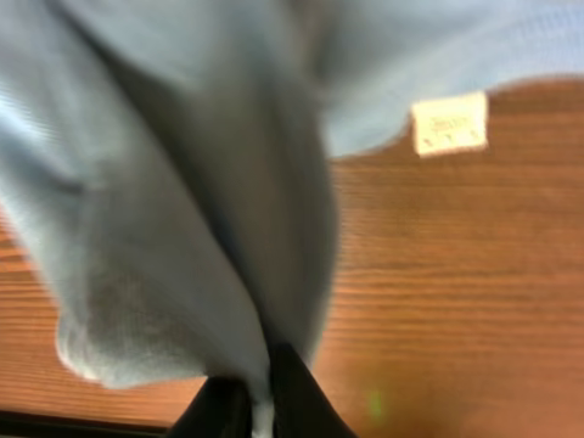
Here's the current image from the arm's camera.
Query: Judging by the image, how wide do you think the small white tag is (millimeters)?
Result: 27 mm
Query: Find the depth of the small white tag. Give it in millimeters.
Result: 153 mm
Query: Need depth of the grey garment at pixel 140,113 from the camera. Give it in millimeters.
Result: 157 mm
